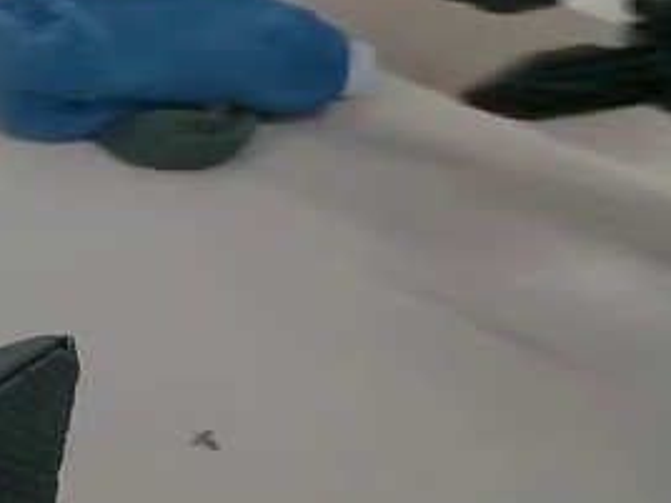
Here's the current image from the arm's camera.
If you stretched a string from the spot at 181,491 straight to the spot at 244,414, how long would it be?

About 3.6 cm, straight-line.

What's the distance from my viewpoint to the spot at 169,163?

Roughly 40.2 cm.

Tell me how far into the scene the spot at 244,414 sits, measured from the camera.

It's about 28.4 cm away.

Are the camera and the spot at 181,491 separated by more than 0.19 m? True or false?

true

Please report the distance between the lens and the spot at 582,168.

Roughly 45.9 cm from the viewpoint.

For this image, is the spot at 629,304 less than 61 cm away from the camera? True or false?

true

